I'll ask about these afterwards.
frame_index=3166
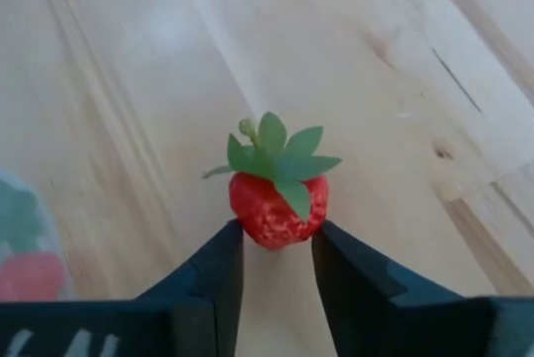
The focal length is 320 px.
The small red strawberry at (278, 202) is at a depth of 9.6 cm.
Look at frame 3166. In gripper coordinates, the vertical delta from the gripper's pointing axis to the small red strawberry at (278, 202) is 1.5 cm up.
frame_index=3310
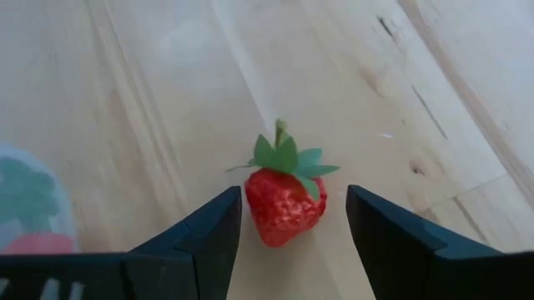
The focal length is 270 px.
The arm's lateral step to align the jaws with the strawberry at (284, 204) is 0.5 cm to the left.
